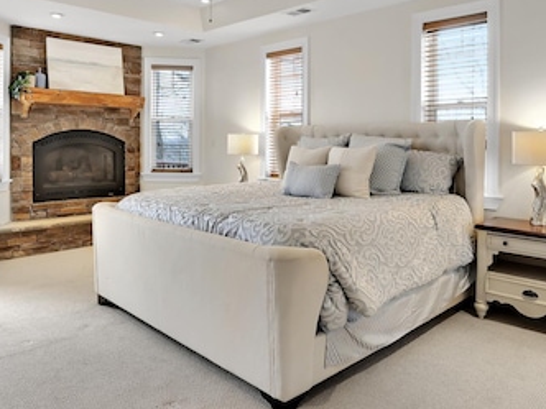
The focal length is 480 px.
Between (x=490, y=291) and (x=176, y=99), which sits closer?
(x=490, y=291)

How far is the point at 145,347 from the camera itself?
3.05 m

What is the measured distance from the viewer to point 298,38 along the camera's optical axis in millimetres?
5148

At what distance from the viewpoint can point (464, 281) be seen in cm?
359

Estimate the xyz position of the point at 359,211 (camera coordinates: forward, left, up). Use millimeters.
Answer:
(2896, -521, -29)

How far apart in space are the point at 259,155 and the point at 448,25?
2.64 metres

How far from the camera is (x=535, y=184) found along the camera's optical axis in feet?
11.1

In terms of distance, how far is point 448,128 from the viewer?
12.8ft

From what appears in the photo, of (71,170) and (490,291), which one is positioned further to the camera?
(71,170)

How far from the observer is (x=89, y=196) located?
19.9ft

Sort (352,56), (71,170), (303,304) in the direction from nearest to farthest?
(303,304), (352,56), (71,170)

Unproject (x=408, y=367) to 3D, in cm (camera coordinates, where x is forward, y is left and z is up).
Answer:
(281, -77, -90)

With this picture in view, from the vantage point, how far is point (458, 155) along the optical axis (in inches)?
151

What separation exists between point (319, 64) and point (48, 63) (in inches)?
123

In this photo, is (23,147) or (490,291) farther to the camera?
(23,147)

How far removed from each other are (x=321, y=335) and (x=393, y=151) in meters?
1.89

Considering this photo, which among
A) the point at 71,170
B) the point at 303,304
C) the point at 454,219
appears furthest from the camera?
the point at 71,170

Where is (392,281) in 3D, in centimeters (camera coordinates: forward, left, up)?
(271, -66, -42)

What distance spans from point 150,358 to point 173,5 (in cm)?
387

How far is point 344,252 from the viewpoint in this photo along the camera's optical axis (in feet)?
7.98

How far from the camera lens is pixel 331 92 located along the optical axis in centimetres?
492

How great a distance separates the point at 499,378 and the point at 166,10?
4582 mm

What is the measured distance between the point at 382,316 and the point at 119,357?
5.07 feet
